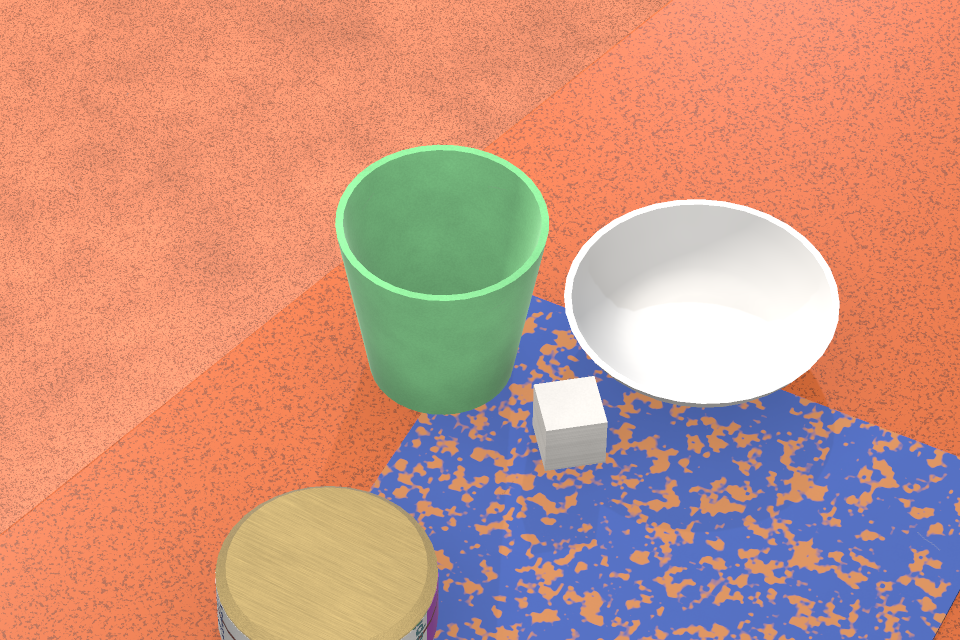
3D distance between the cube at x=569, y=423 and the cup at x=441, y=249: 0.10 metres
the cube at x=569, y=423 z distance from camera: 1.63 metres
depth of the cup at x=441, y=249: 1.68 metres
